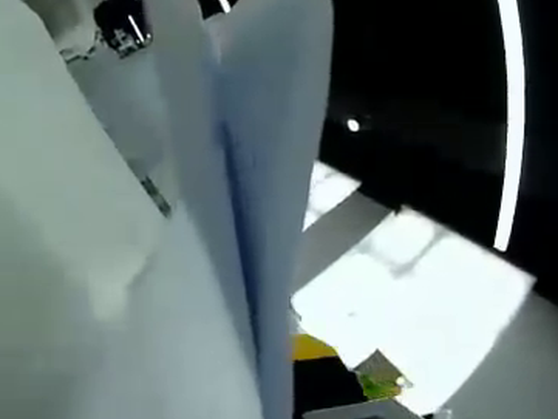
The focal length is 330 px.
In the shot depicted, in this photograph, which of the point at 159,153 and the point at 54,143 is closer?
the point at 54,143

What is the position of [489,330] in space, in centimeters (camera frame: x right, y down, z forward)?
(172.4, 101.8, 212.3)

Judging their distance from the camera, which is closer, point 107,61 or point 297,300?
point 107,61

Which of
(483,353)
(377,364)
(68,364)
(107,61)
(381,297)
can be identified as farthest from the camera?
(381,297)

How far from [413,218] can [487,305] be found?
130.1 cm

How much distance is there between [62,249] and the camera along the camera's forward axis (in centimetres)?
18.6

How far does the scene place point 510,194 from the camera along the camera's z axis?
6.124 ft

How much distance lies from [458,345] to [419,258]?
3.224ft

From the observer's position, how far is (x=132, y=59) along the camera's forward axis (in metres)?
1.01

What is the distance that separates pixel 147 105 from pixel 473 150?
2.52 m

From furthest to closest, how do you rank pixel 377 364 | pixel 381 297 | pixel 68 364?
pixel 381 297 → pixel 377 364 → pixel 68 364

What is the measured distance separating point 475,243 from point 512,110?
5.361ft

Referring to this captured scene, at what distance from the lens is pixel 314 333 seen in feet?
8.99

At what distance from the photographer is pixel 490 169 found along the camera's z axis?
7.645ft

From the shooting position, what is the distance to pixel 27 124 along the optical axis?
0.753ft

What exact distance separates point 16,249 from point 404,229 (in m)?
3.45

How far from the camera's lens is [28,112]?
24.7 centimetres

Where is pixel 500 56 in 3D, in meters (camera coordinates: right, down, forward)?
(1.562, -0.976, 1.677)

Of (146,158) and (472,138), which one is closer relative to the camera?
(146,158)

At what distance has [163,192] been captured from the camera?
1.36m

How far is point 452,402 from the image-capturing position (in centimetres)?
184.9

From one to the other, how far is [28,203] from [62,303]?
7.6cm

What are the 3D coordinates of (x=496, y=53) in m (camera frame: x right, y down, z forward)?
(1.545, -1.000, 1.684)
